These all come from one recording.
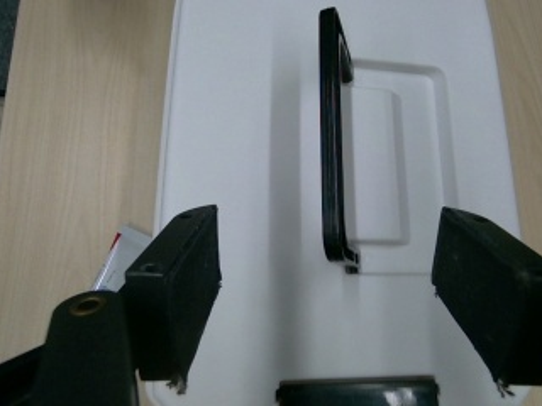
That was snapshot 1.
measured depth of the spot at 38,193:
12 inches
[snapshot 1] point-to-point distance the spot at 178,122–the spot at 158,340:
5 inches
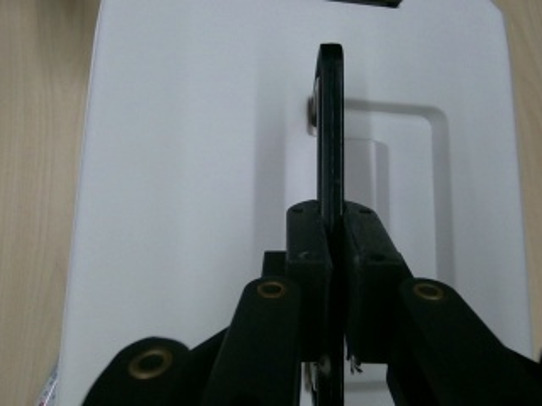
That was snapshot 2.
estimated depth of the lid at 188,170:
6 inches
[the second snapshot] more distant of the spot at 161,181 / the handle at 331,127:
the spot at 161,181
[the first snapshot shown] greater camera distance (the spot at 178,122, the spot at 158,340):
the spot at 178,122
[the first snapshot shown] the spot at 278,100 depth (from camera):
7 inches
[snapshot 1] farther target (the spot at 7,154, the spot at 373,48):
the spot at 7,154
